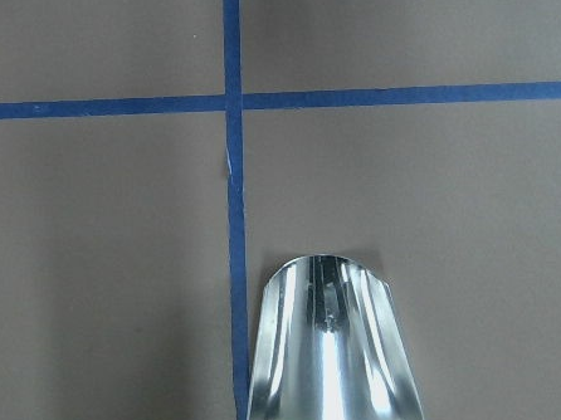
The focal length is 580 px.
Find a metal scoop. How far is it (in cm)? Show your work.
Position in the image: (332, 385)
Endpoints: (255, 356), (405, 356)
Size in the image = 405 − 255 = 150 px
Physical size ≈ 8.4 cm
Distance from the camera = focal length × physical size ÷ size in the image = 580 × 8.4 ÷ 150 = 32.5 cm
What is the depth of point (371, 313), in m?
0.33
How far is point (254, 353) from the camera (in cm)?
35.4
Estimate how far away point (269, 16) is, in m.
0.35
